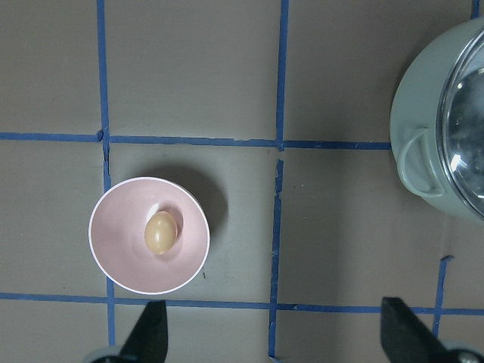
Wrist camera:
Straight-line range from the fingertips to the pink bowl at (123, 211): 0.361 metres.
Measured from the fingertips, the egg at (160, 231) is 0.324 metres away.
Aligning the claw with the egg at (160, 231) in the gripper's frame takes 0.124 metres to the left and 0.040 metres down.
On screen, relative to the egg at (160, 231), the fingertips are lower.
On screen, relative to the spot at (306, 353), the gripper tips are higher.
